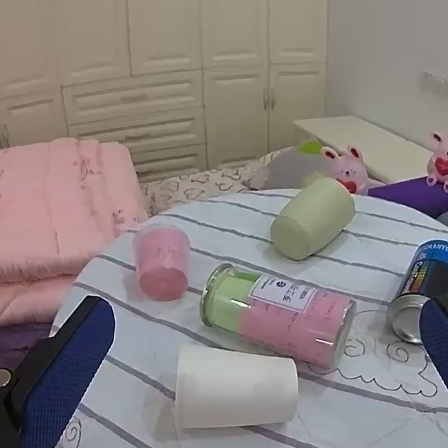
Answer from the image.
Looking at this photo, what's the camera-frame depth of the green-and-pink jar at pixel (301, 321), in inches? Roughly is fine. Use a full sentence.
Relative to the camera, the green-and-pink jar at pixel (301, 321) sits at a depth of 11 inches.
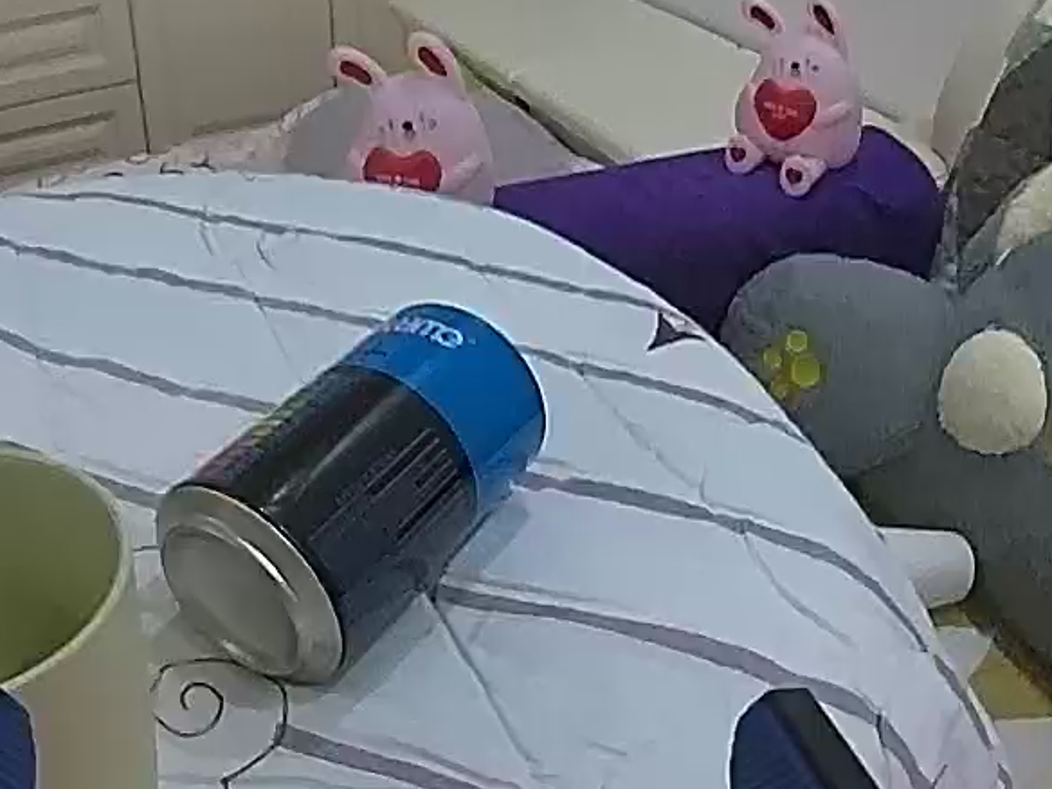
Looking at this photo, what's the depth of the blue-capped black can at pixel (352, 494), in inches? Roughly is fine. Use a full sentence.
Relative to the camera, the blue-capped black can at pixel (352, 494) sits at a depth of 11 inches.
